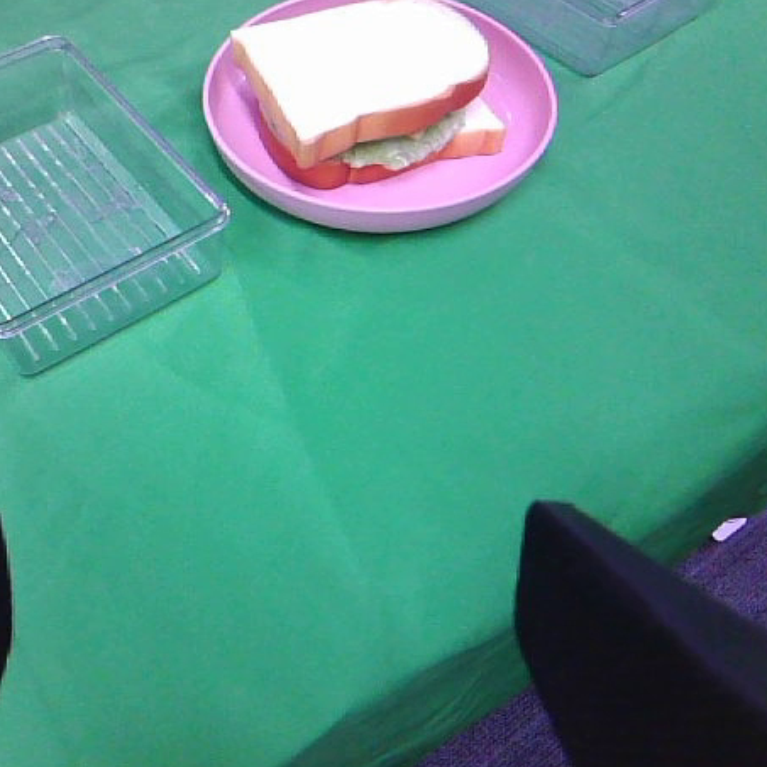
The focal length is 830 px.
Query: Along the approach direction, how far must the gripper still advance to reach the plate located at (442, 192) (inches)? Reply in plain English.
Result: Approx. 15.2 in.
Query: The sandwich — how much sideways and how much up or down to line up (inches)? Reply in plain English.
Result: Adjust 2.6 in right and 1.6 in up.
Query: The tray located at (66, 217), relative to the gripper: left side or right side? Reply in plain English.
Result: Left, no doubt.
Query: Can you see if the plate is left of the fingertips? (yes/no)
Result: No
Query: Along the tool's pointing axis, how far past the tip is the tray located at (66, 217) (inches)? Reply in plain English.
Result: Roughly 15.1 in.
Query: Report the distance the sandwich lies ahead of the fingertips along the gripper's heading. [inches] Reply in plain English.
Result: That'd be 15.4 in.
